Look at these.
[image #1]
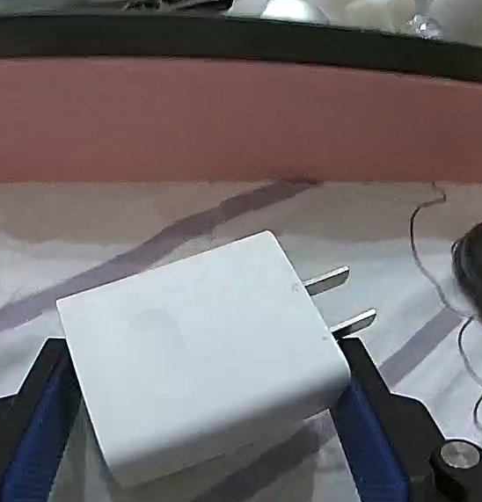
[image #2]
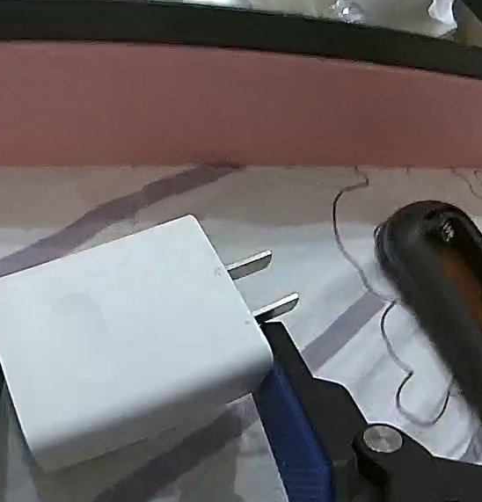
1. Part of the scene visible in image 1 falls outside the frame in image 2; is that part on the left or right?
left
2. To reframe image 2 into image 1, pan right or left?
left
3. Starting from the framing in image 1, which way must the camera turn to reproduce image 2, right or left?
right
